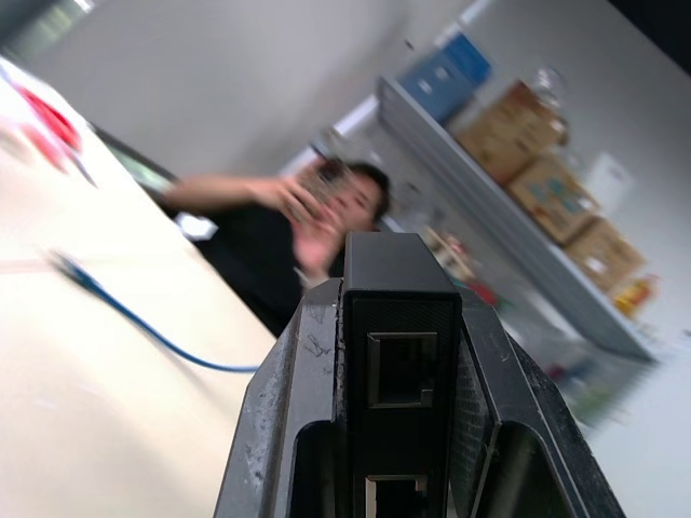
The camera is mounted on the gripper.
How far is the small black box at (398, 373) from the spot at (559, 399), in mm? 25 mm.
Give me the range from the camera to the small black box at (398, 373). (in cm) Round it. 7 cm.
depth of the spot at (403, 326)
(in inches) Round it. 3 in.
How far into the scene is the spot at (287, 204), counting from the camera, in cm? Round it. 86 cm.
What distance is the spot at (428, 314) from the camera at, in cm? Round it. 7 cm.
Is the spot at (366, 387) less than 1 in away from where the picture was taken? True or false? False.
